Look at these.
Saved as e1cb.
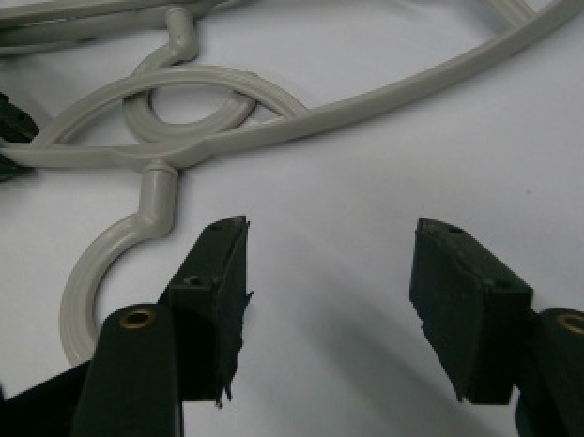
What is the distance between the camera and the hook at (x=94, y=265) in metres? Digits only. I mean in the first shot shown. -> 0.154
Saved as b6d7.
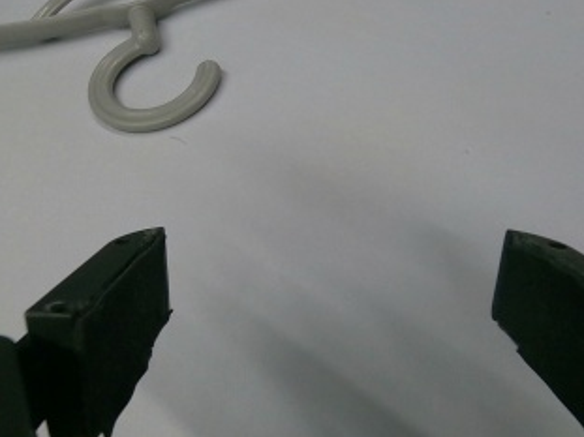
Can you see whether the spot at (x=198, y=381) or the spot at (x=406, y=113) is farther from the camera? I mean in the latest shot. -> spot at (x=406, y=113)
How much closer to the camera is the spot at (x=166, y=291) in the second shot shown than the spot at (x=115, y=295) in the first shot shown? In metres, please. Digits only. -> 0.054
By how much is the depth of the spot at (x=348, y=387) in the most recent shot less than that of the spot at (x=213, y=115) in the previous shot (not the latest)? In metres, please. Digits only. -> 0.057
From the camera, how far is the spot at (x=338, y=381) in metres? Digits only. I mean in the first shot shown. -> 0.123
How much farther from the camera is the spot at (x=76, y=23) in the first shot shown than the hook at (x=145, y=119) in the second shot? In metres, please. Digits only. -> 0.033
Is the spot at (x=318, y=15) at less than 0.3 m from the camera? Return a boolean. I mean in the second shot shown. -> True
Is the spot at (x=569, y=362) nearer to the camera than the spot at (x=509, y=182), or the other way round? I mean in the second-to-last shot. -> spot at (x=569, y=362)
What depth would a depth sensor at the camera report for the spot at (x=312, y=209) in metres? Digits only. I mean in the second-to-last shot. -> 0.153
